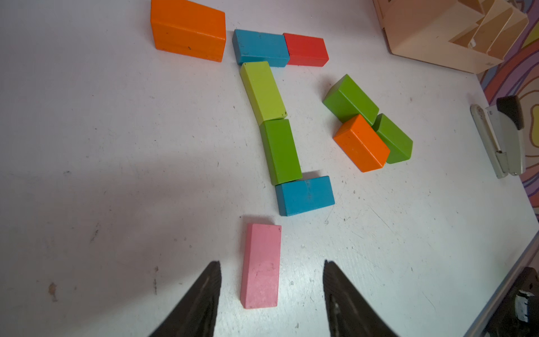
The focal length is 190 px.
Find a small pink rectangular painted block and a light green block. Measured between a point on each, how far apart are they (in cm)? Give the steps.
Small pink rectangular painted block: pixel (259, 293), depth ≈ 15.1 cm
Light green block: pixel (255, 72), depth ≈ 19.3 cm
Difference in the image plane ≈ 18.6 cm
Depth difference = 19.3 - 15.1 = 4.2 cm
Total distance = √(difference in the image plane² + depth difference²) = √(18.6² + 4.2²) = 19.1 cm
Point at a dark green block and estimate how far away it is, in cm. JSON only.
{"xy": [347, 101], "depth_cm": 22.0}
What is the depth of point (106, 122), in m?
0.146
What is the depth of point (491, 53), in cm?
41.6
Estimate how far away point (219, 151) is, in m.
0.176
